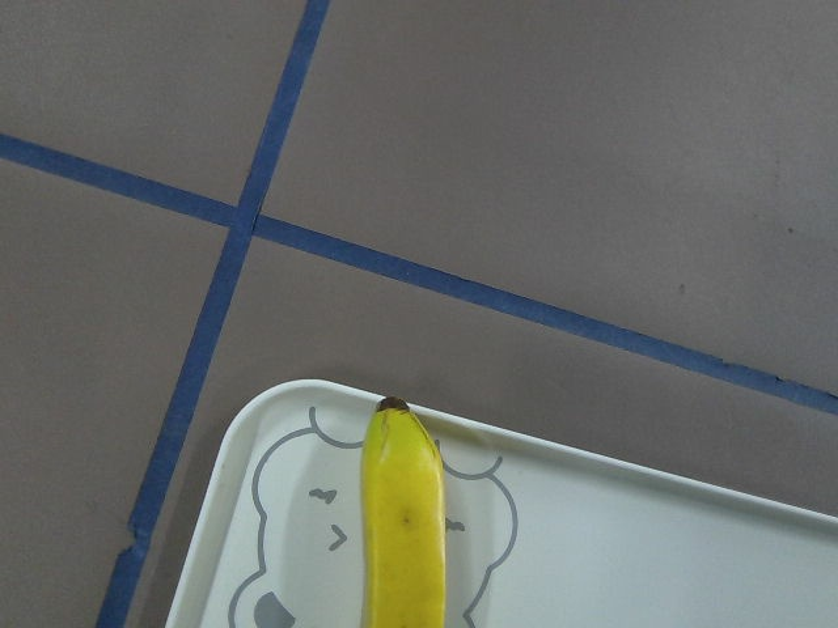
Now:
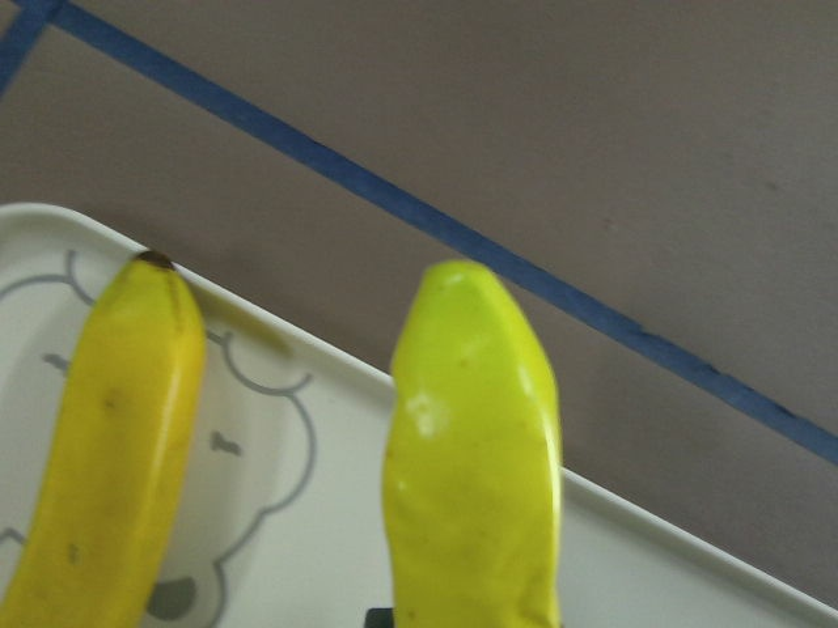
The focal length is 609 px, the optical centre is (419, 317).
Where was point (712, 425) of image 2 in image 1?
[786, 421]
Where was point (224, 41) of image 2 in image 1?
[377, 216]
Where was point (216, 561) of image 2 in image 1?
[465, 613]
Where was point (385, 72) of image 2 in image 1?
[498, 212]
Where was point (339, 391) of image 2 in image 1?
[524, 464]
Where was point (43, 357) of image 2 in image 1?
[309, 493]
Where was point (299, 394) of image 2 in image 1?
[495, 473]
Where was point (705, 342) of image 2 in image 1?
[767, 360]
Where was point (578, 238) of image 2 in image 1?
[663, 305]
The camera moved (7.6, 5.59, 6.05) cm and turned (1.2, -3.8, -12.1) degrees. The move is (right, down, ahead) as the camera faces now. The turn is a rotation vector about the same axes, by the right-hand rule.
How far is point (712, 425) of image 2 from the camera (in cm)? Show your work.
Same point in image 1: (786, 421)
Lens distortion: small
Without the rotation = (786, 421) rotated by (-1.2, 3.8, 12.1) degrees = (812, 522)
Parallax in x = 812 - 712 = 100 px
Pixels from centre = 812 - 419 = 393 px
Depth = (focal length * move right - pixels from centre * move ahead) / parallax = (609 * 7.6 - 393 * 6.05) / 100 = (4628.4 - 2377.65) / 100 = 2250.75 / 100 = 22.5 cm
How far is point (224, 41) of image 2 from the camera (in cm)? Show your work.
Same point in image 1: (377, 216)
Lens distortion: small
Without the rotation = (377, 216) rotated by (-1.2, 3.8, 12.1) degrees = (438, 227)
Parallax in x = 438 - 224 = 214 px
Pixels from centre = 438 - 419 = 19 px
Depth = (focal length * move right - pixels from centre * move ahead) / parallax = (609 * 7.6 - 19 * 6.05) / 214 = (4628.4 - 114.95) / 214 = 4513.45 / 214 = 21.1 cm
